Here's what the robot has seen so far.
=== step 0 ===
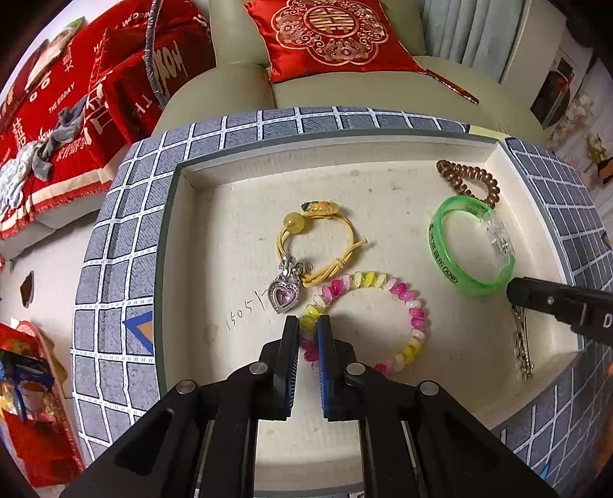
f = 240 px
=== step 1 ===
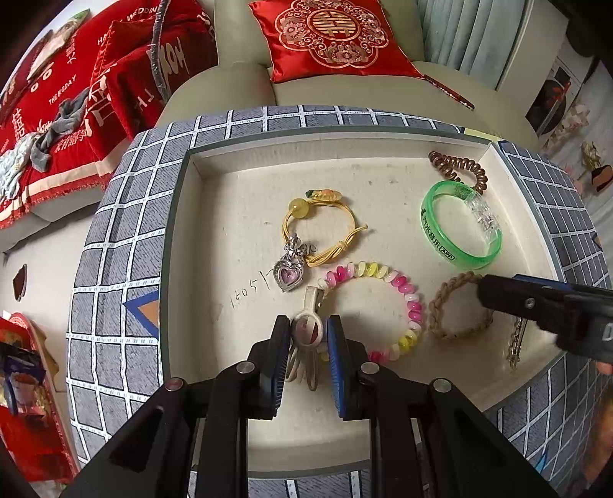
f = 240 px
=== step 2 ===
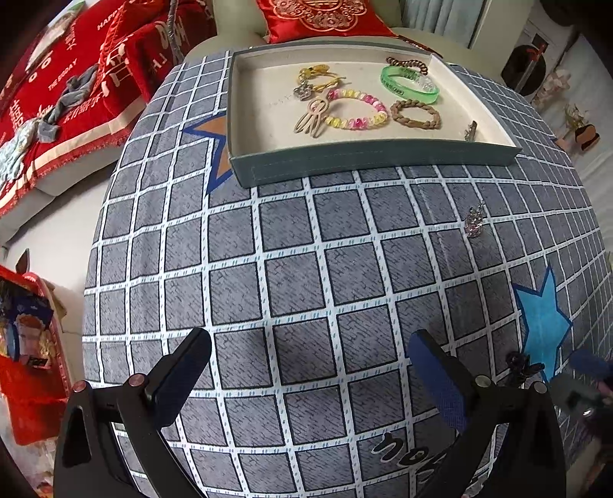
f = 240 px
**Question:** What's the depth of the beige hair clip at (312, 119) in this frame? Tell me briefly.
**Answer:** The camera is 18 centimetres from the beige hair clip at (312, 119).

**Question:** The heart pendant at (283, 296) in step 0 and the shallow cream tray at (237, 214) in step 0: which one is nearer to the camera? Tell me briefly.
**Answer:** The heart pendant is closest.

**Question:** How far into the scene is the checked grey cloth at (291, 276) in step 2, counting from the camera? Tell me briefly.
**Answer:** Close to 15 centimetres.

